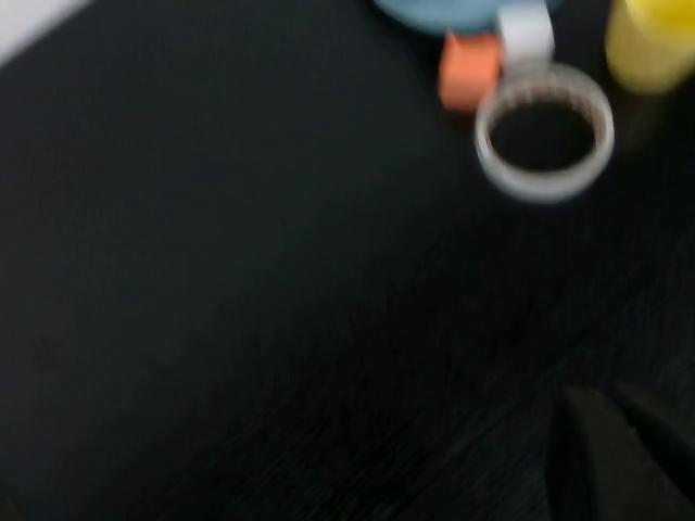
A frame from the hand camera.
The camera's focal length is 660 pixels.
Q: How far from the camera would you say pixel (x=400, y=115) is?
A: About 0.502 m.
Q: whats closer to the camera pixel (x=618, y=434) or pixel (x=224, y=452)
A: Pixel (x=618, y=434).
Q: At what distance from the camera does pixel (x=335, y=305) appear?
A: About 0.463 m.
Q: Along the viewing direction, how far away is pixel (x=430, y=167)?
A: About 0.486 m.
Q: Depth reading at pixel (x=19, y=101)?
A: About 0.545 m.
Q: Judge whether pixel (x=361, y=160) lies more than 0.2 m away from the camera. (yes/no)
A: Yes.
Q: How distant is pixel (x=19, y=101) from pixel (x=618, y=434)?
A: About 0.569 m.
